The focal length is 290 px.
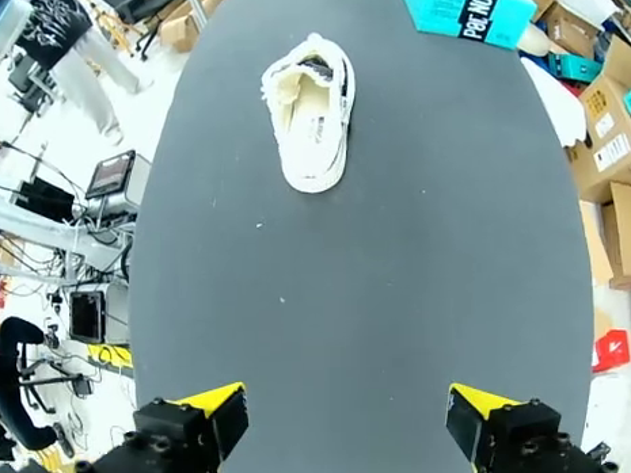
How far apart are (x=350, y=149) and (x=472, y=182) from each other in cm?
16.9

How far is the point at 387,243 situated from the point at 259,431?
27.8 cm

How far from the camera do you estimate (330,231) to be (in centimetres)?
34.0

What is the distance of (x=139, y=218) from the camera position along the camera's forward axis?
0.390 metres

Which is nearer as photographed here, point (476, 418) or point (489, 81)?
point (476, 418)

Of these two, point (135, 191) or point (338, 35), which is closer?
point (338, 35)

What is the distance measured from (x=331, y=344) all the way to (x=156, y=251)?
0.278 meters

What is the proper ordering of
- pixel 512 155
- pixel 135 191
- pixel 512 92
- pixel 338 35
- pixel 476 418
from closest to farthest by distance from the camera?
pixel 476 418 < pixel 512 155 < pixel 512 92 < pixel 338 35 < pixel 135 191

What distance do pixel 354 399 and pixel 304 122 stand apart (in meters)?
0.347

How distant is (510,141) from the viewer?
349 millimetres

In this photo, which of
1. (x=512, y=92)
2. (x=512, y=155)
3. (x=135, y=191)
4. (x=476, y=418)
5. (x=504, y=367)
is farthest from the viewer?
(x=135, y=191)

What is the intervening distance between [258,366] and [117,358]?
1261 millimetres

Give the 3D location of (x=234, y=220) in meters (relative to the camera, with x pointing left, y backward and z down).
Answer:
(0.106, -0.361, -0.023)

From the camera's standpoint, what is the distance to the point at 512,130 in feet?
1.161

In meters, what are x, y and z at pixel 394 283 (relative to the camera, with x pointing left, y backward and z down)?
(-0.090, -0.313, 0.053)

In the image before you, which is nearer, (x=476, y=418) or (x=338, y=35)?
(x=476, y=418)

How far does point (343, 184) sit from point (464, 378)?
11.05 inches

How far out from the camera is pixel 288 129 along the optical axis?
350 millimetres

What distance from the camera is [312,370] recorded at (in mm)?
297

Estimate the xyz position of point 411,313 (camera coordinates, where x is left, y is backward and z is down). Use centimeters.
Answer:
(-10.9, -30.1, 8.6)

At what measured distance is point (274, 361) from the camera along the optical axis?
0.305 meters

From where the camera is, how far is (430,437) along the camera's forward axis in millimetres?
254

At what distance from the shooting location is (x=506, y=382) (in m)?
0.258
